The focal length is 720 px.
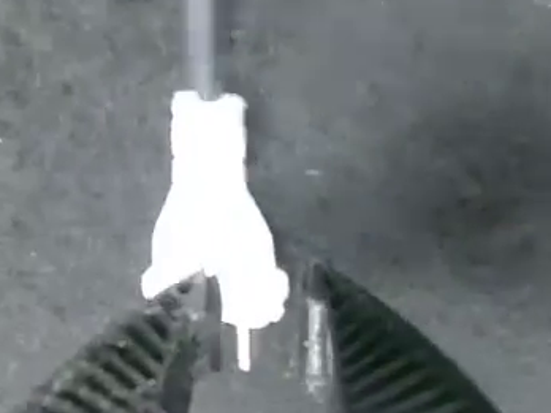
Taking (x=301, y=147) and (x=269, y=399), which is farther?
(x=269, y=399)

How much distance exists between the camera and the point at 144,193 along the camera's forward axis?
13.1 centimetres

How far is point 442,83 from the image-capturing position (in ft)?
0.362

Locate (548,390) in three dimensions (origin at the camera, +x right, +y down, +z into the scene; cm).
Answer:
(5.7, 3.8, 15.2)

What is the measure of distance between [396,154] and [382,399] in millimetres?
41

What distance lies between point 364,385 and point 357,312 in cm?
1.8

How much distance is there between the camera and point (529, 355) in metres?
0.146

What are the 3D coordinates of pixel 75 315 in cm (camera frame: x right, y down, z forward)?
(-4.3, 2.3, 15.4)

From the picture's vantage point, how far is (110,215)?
5.32 inches

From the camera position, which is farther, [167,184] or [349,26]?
[167,184]

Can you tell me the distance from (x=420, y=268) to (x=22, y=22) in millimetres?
81

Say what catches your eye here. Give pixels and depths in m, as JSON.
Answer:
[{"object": "plug", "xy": [212, 208], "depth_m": 0.124}]

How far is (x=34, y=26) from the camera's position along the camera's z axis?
4.41 inches

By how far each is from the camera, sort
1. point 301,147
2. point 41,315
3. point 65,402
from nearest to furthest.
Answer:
point 65,402 < point 301,147 < point 41,315

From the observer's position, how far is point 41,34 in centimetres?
11.3

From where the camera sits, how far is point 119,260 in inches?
5.59

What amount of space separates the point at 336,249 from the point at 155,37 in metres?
0.051

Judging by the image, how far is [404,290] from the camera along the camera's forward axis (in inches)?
5.46
